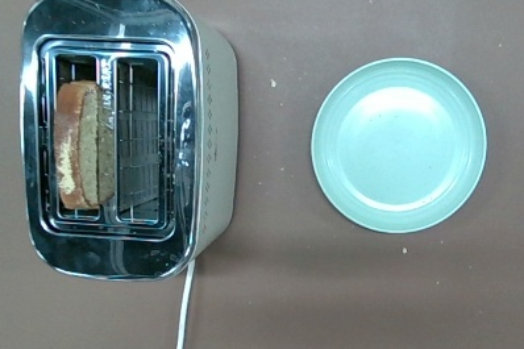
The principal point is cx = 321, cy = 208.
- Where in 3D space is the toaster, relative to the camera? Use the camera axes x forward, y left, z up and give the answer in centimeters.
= (41.7, 13.2, 11.6)
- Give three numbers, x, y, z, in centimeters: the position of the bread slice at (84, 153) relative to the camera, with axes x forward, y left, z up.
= (39.8, 18.5, 4.3)
